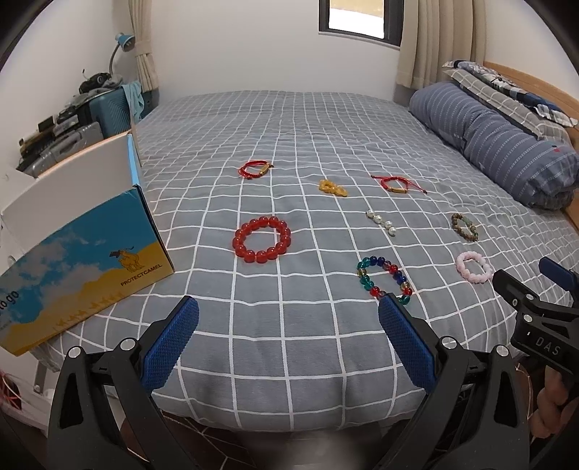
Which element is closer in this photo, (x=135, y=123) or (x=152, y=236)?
(x=152, y=236)

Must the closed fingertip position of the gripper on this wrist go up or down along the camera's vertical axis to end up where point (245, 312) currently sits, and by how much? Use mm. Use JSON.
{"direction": "down", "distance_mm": 35}

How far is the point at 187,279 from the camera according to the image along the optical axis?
21.9 cm

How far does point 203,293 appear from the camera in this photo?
0.681 ft

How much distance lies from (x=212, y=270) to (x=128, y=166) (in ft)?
0.859

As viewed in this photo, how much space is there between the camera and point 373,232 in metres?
0.283

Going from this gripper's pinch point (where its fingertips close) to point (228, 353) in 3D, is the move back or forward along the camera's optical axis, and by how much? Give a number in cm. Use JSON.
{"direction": "forward", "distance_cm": 3.9}

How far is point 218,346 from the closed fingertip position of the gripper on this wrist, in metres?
0.096

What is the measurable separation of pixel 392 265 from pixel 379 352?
0.108 meters

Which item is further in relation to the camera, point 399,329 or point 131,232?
point 131,232

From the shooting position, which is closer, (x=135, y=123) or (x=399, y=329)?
(x=399, y=329)

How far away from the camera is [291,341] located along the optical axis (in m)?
0.181

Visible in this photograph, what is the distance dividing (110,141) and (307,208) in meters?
0.345

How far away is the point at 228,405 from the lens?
0.471 ft

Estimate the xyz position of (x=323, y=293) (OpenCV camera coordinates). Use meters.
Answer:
(0.036, 0.056, 0.217)

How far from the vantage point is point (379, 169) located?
0.444m

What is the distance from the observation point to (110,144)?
255mm

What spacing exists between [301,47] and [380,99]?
540 millimetres

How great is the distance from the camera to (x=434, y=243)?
0.891ft

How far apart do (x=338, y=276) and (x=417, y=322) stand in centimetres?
15.6

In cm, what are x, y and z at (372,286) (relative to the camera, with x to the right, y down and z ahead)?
(8.9, 5.2, 22.0)

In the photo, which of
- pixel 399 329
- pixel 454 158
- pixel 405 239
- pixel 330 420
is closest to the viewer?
pixel 399 329

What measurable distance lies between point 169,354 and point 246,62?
1.338m

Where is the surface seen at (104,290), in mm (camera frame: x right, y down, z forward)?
(-194, 56, 171)

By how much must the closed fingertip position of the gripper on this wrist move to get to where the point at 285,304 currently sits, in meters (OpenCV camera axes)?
(-0.002, 0.030, 0.077)

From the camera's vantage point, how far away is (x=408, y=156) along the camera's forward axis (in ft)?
1.794

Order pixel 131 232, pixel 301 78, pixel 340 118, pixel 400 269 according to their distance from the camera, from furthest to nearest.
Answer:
pixel 301 78 → pixel 340 118 → pixel 400 269 → pixel 131 232
